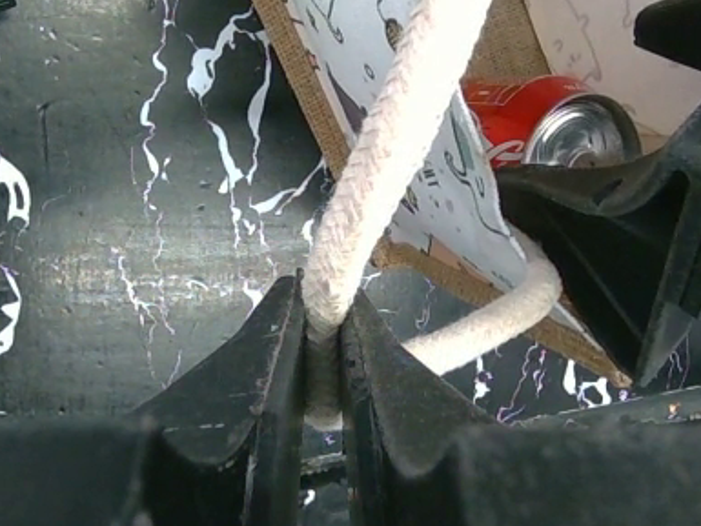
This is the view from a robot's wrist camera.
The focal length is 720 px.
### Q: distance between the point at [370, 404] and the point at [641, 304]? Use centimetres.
13.2

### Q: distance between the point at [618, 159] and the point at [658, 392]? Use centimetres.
26.3

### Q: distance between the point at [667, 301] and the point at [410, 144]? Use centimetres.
9.4

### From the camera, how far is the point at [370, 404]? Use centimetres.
8.4

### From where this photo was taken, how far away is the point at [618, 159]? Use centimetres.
24.7

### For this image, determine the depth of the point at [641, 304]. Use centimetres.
19.2

